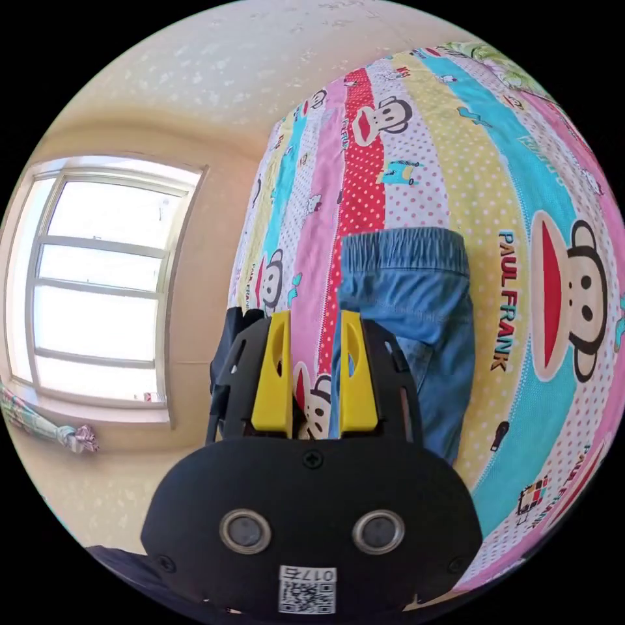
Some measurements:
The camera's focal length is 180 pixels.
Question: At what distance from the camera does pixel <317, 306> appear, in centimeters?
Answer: 39.2 cm

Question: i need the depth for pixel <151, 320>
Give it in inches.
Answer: 41.5 in

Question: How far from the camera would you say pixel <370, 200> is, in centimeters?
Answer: 30.6 cm

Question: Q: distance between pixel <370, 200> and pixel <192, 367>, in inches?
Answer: 55.9 in

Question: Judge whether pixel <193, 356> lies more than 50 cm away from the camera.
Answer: yes

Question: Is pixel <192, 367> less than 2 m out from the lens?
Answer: yes

